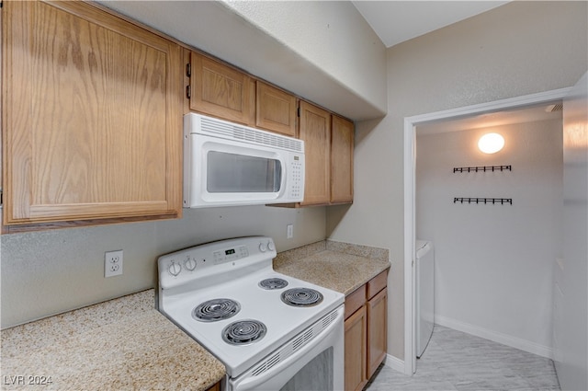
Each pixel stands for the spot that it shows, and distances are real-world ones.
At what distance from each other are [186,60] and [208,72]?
4.0 inches

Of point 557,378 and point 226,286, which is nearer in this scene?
point 226,286

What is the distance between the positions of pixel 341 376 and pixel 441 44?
225 centimetres

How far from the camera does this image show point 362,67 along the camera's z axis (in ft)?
5.53

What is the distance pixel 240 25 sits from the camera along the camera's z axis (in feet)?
3.19

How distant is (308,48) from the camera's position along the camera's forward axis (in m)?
1.21

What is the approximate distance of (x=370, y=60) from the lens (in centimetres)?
179

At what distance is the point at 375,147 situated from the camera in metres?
2.12

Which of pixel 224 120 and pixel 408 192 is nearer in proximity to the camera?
pixel 224 120

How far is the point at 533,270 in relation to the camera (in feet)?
7.86

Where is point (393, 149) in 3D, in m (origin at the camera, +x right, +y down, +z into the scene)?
(0.80, -0.37, 2.02)

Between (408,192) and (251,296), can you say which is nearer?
(251,296)

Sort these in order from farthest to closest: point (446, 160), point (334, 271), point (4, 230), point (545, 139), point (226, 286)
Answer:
point (446, 160) → point (545, 139) → point (334, 271) → point (226, 286) → point (4, 230)

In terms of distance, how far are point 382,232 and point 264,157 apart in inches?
50.5

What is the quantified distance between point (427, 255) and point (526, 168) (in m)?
1.27

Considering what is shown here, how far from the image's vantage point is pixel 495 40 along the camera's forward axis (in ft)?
5.19

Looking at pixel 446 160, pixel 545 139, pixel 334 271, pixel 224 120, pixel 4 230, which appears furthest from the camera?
pixel 446 160

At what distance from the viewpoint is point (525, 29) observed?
1.48 metres

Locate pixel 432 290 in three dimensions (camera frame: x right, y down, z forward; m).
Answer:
(1.48, 1.01, 2.68)

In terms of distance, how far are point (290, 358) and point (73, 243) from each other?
102 centimetres

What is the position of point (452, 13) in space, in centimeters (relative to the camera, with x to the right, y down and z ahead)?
(104, -119, 164)

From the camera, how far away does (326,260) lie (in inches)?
82.0

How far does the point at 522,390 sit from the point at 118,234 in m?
2.91
